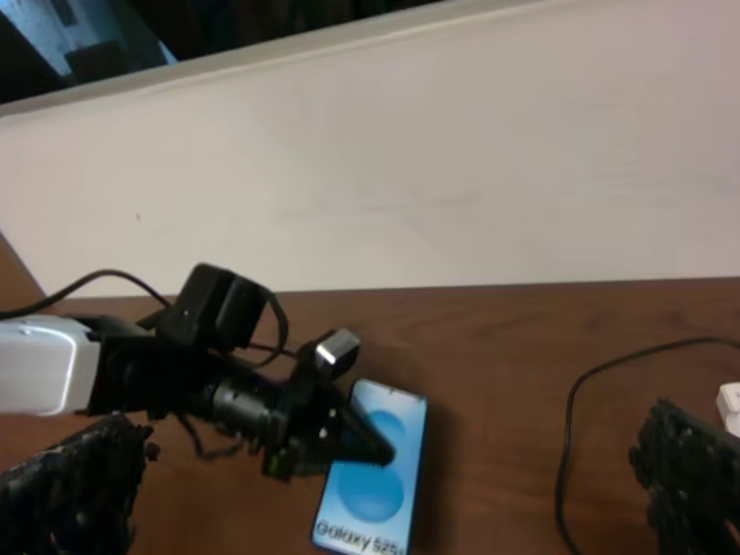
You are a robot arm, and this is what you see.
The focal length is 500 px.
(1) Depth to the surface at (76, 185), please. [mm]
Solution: about 846 millimetres
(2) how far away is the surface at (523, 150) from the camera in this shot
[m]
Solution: about 0.613 metres
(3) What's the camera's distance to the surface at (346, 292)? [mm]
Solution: about 810 millimetres
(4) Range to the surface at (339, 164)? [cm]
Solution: about 69.1 centimetres
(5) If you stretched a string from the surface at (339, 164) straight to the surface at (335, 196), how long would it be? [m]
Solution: about 0.052 metres
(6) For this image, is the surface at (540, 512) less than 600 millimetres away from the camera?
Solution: yep
